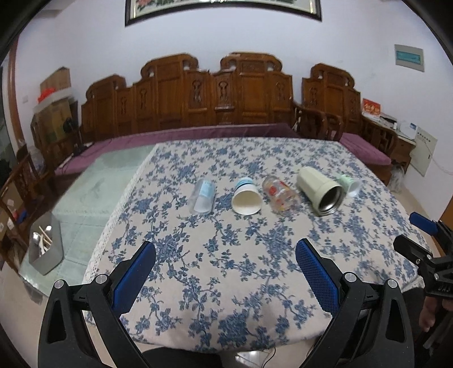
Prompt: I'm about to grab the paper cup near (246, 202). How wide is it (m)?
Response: Around 0.066m, I'd say.

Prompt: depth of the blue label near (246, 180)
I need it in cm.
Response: Roughly 43.7cm from the viewpoint.

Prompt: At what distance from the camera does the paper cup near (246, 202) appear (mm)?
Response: Around 406mm.

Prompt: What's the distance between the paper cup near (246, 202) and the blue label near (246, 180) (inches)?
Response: That's roughly 2.4in.

